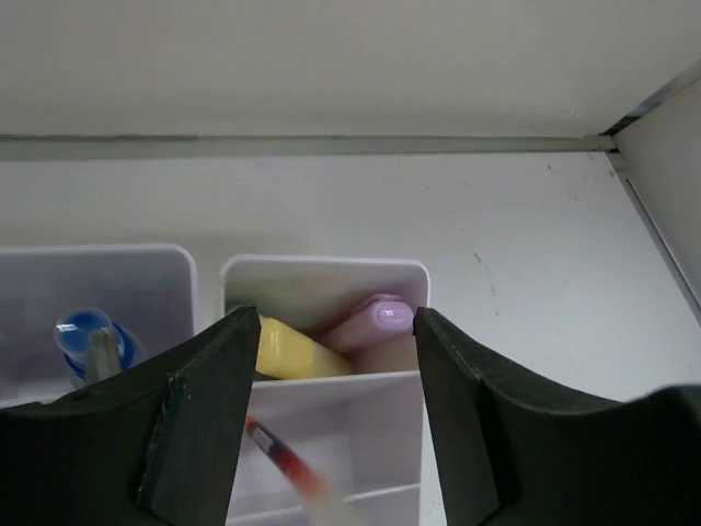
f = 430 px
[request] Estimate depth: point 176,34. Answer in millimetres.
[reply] 267 mm.
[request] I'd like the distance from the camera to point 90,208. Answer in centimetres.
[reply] I'd estimate 29.3 cm.
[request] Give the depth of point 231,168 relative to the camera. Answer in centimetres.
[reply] Around 34.6 cm.
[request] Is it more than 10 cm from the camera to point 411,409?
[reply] yes
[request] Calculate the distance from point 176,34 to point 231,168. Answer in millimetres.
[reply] Best guess: 104 mm.
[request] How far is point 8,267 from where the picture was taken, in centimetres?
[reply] Depth: 15.0 cm.
